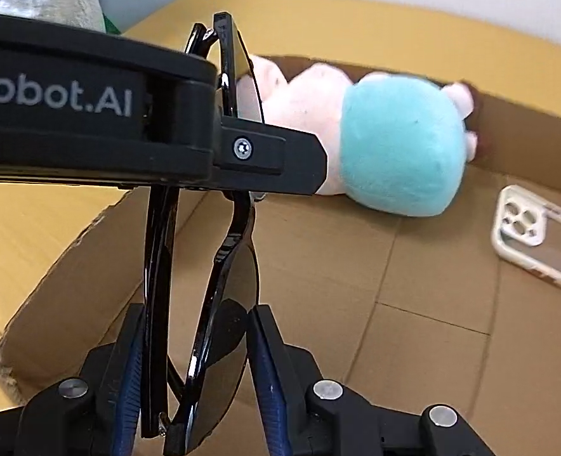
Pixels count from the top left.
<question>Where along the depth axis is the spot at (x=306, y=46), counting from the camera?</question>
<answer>20.6 in</answer>
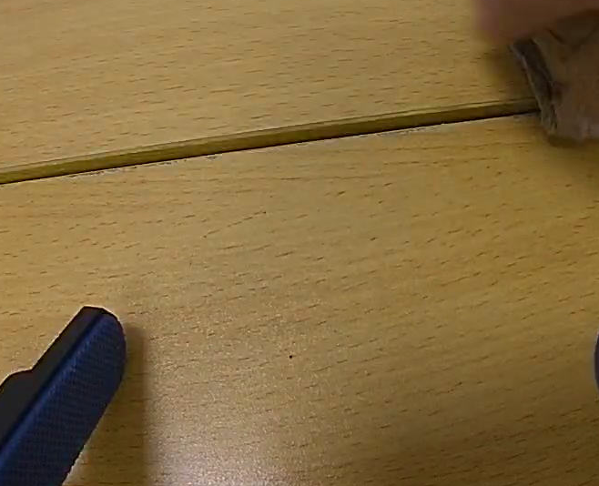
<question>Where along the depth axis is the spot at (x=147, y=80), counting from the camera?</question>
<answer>7.2 in</answer>
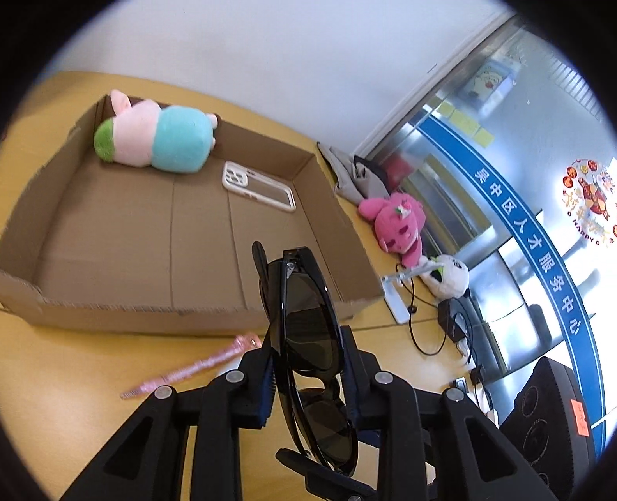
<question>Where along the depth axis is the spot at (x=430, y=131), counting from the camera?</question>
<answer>33.3 in</answer>
